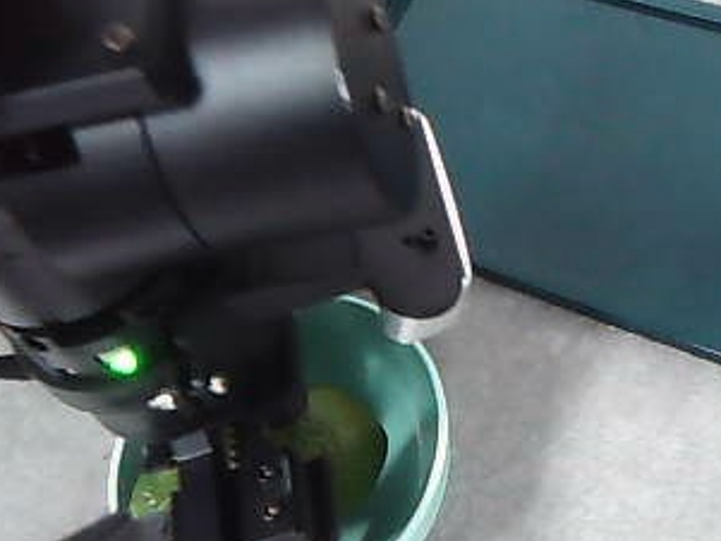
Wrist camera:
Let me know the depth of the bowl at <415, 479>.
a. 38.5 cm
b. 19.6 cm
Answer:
a. 38.5 cm
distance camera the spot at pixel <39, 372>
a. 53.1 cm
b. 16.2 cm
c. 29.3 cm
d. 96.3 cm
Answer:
c. 29.3 cm
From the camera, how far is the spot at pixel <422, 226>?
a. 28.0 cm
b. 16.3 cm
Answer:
a. 28.0 cm
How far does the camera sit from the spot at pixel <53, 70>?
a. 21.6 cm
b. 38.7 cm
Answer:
a. 21.6 cm
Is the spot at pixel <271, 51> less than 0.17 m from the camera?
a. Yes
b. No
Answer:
b. No
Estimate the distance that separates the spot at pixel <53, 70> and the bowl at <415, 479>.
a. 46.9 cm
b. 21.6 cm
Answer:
b. 21.6 cm
